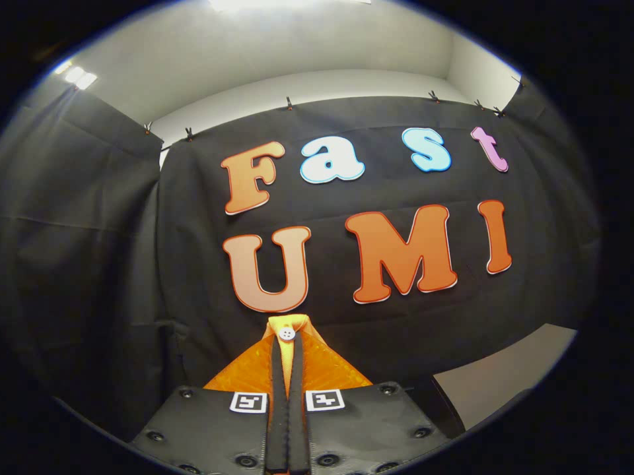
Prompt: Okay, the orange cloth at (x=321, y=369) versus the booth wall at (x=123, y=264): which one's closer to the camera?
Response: The orange cloth.

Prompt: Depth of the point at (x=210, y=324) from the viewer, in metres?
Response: 0.394 metres.

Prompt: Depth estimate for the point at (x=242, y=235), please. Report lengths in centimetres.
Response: 42.7 centimetres.

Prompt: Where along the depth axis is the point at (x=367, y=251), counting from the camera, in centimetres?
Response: 38.4 centimetres.

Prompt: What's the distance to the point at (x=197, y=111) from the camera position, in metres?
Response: 1.095 metres.

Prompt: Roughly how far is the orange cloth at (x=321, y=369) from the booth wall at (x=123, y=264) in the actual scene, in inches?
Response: 17.6 inches.

